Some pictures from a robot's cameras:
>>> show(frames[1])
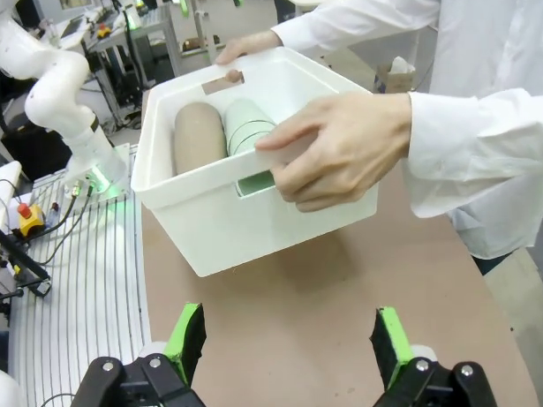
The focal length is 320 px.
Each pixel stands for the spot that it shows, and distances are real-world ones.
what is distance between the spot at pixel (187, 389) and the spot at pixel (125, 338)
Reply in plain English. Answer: Best guess: 0.659 m.
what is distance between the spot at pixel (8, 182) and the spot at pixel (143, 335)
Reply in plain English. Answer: approx 0.758 m
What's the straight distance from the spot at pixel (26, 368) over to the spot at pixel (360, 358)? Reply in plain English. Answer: It's about 0.795 m.
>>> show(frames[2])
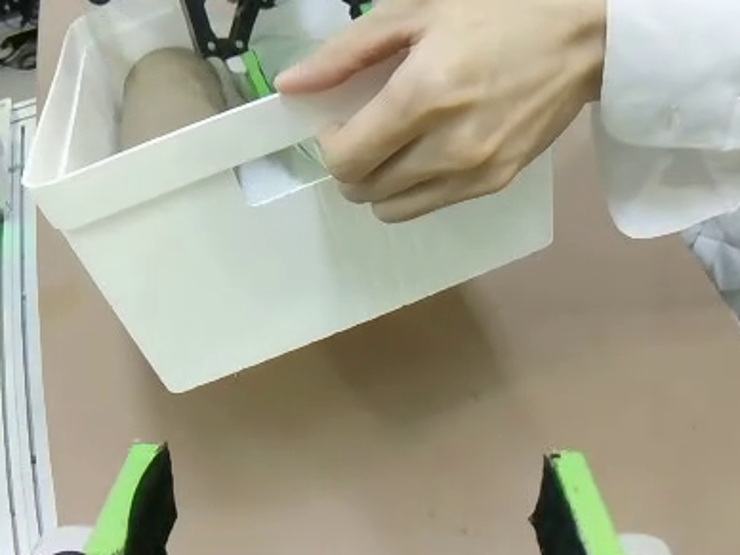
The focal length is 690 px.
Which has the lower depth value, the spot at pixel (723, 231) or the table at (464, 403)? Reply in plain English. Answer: That's the table at (464, 403).
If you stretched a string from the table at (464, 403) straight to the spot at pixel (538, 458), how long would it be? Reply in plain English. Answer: It comes to 0.074 m.
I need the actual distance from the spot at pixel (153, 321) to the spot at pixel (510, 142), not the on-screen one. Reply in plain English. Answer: approx 0.213 m
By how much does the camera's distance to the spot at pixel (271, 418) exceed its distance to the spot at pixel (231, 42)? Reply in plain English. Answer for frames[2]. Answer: The spot at pixel (271, 418) sits 0.095 m further back.
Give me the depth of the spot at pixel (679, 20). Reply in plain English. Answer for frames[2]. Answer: Roughly 0.253 m.
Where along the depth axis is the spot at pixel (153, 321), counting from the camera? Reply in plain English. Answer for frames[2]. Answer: About 0.361 m from the camera.
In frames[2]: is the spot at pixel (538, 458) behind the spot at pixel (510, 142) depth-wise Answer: yes
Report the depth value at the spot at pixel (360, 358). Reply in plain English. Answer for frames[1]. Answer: Somewhere near 0.433 m.
